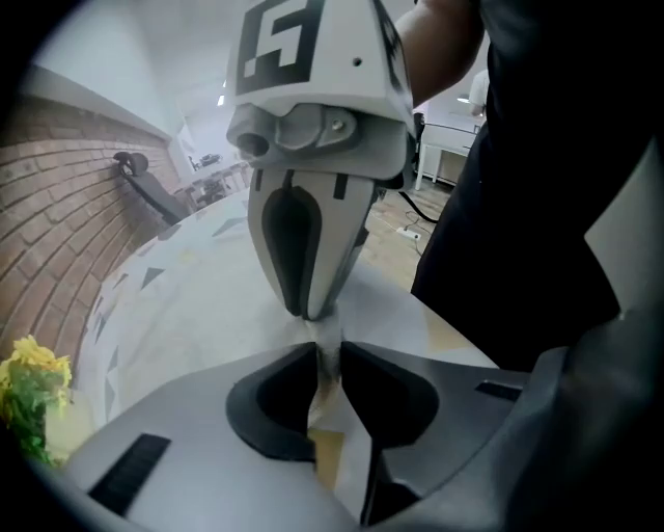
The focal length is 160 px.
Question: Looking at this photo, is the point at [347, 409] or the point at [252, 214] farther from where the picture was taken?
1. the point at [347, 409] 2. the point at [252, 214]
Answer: 2

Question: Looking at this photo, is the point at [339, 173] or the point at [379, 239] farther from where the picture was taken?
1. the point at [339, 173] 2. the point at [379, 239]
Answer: 2

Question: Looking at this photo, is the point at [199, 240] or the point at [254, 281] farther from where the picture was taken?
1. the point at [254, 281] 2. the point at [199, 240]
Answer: 2

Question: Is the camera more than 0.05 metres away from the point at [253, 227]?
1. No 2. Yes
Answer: 2

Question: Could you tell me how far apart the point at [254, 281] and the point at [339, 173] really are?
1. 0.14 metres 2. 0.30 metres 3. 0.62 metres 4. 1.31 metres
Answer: 1

